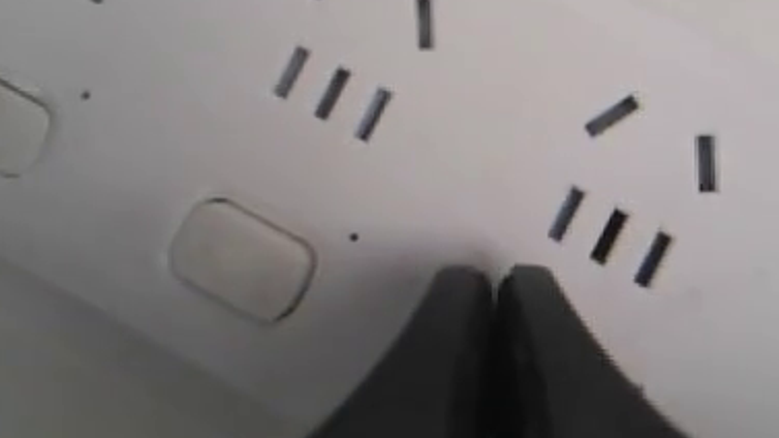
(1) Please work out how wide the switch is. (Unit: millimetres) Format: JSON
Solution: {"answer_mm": 12}
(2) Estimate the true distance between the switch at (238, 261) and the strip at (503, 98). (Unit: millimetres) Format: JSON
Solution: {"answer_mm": 42}
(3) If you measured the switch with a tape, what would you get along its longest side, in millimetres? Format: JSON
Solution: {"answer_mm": 19}
